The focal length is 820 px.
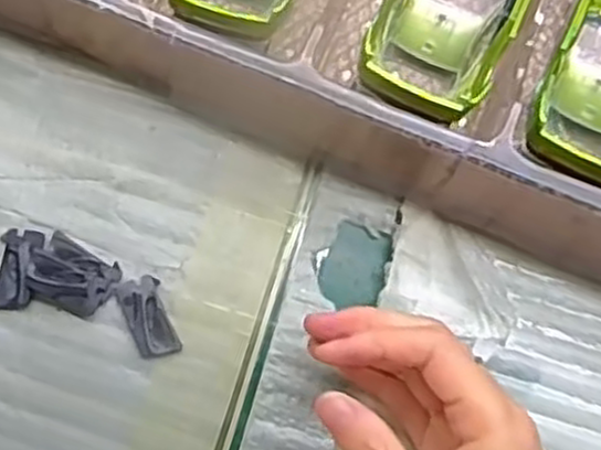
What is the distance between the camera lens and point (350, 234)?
1.159 feet

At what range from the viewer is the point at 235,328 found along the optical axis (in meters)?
0.340

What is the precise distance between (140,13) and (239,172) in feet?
0.266

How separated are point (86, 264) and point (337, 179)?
4.47 inches

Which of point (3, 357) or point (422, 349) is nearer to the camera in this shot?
point (422, 349)

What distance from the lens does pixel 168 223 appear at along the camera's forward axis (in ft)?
1.138

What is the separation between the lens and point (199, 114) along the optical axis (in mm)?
356

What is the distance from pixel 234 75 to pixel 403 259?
0.108 metres

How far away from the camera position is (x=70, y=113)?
1.159ft

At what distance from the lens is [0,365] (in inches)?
12.74

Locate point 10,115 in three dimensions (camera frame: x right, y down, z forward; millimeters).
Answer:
(-129, -49, 350)

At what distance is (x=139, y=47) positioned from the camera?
1.125 ft

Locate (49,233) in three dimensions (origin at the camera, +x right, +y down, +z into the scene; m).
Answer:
(-0.107, 0.004, 0.337)

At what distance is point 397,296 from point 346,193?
5.0 centimetres

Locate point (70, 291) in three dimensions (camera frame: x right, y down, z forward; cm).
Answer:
(-9.5, 2.8, 32.7)

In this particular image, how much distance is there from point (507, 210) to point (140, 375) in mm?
160

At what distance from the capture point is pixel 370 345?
29.0 centimetres

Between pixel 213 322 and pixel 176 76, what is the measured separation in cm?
10.7

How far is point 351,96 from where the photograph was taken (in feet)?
1.042
